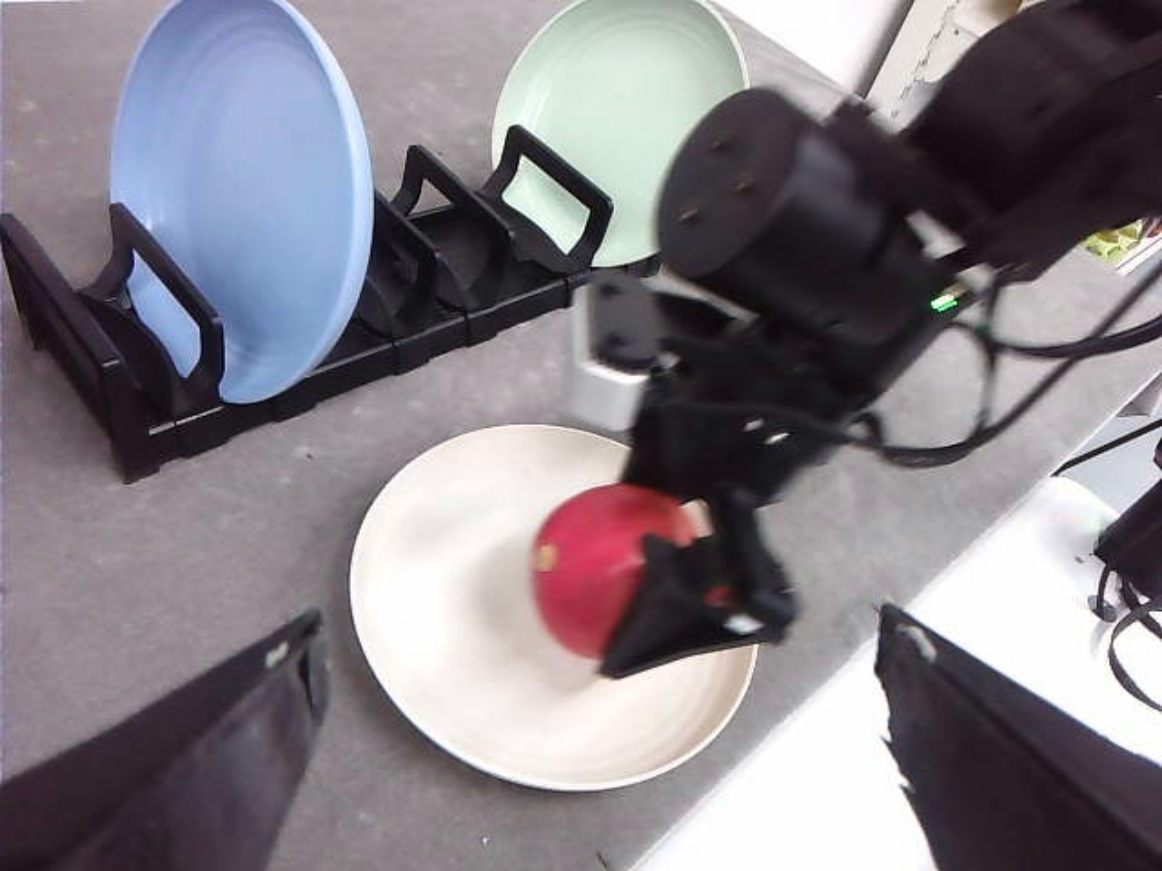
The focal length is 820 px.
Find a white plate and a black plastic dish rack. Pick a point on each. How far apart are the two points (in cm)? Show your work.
White plate: at (458, 645), depth: about 39.0 cm
Black plastic dish rack: at (465, 271), depth: about 55.4 cm
Offset in the image plane: about 21.1 cm
Depth offset = 55.4 - 39.0 = 16.4 cm
Total distance = sqrt(offset in the image plane^2 + depth offset^2) = sqrt(21.1^2 + 16.4^2) = 26.7 cm
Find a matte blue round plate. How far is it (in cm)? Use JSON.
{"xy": [240, 140], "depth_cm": 43.4}
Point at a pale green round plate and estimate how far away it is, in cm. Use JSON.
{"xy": [620, 77], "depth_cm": 61.5}
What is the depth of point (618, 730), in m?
0.381
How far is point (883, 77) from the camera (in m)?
1.691
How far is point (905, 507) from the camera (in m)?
0.549
